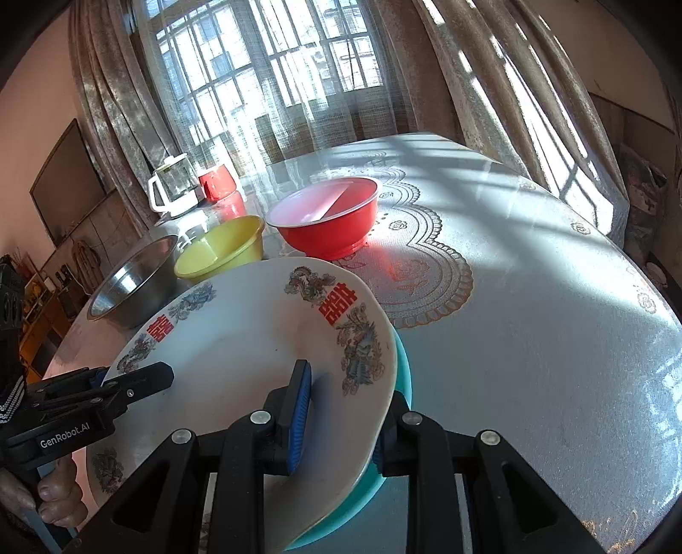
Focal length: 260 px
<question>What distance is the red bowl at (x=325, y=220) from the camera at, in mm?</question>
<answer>204 mm</answer>
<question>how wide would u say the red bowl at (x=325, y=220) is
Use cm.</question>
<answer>8.8 cm</answer>
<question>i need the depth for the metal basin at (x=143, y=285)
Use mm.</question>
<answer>235 mm</answer>
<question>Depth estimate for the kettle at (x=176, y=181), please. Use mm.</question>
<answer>615 mm</answer>
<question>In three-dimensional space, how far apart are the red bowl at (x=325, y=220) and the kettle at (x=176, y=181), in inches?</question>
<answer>26.7 in</answer>
